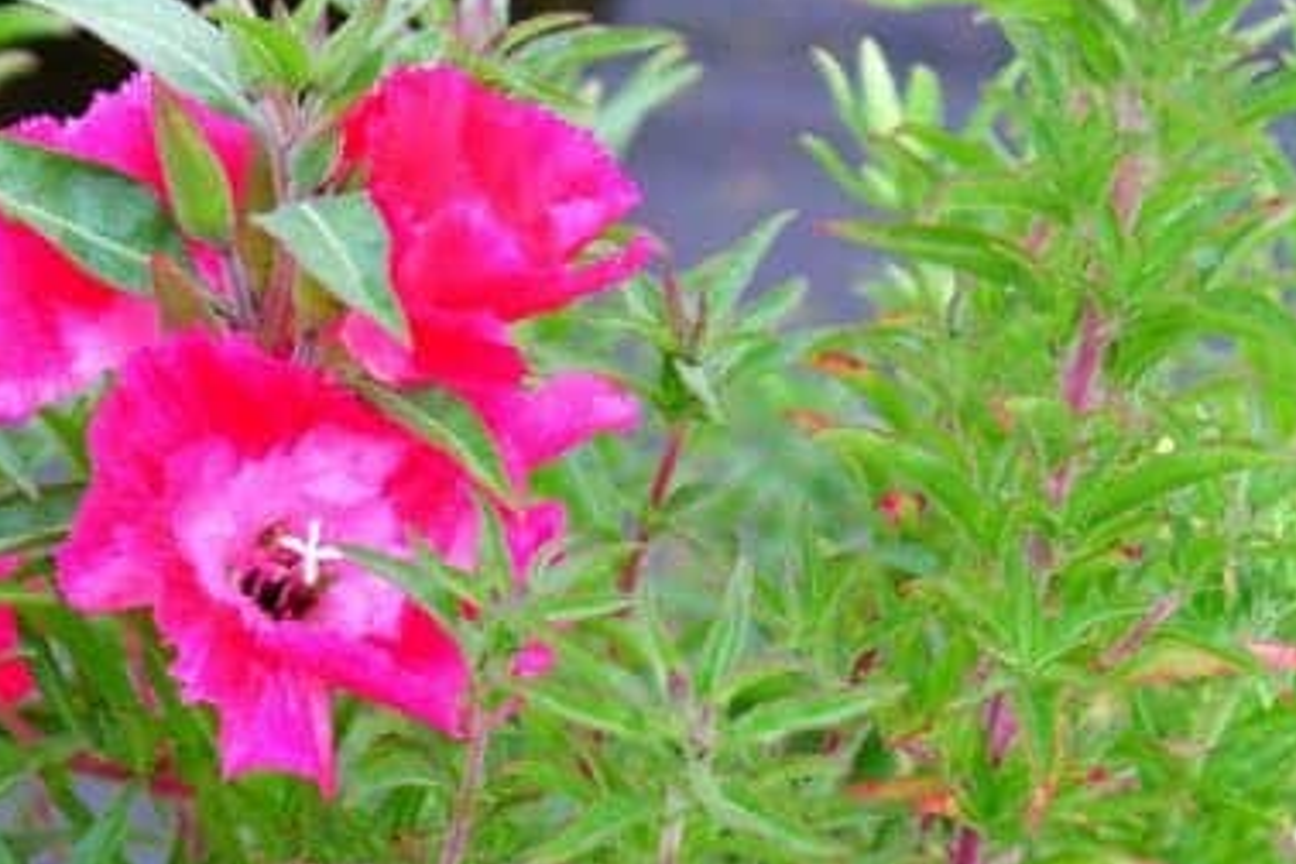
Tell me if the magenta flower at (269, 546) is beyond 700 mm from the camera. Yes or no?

no

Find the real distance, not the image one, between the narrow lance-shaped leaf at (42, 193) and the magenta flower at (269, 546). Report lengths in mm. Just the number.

50

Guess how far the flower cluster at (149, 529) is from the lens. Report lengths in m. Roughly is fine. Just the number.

0.50

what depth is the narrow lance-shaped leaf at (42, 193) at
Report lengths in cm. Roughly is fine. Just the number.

50

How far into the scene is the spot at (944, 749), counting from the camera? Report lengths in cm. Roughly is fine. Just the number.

53

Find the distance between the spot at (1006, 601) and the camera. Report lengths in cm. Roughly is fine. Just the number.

51

